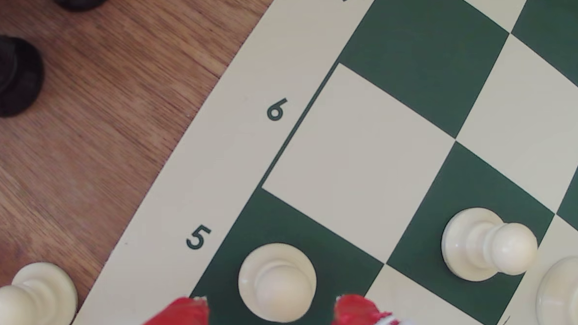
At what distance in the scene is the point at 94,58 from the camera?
0.492 ft

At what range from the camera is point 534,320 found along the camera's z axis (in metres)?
0.154

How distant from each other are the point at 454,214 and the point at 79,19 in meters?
0.113

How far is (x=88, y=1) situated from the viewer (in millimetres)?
148

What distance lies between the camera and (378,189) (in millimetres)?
153

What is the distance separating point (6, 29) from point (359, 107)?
0.100m

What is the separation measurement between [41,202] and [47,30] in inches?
1.85

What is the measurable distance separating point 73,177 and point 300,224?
0.195ft

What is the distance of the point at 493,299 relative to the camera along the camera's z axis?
153 millimetres

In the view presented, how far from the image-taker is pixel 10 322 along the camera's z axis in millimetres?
114

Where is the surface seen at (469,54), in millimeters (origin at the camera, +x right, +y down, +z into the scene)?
(50, -30, 159)

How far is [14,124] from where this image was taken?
5.77 inches

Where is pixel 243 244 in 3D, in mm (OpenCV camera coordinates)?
(-11, 20, 149)

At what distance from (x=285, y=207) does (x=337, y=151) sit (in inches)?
0.76

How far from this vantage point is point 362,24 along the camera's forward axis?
15.6cm

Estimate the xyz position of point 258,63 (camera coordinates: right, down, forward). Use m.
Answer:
(-0.008, -0.026, 0.153)

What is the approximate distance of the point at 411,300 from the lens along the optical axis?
15.1 cm

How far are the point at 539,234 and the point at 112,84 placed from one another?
123mm
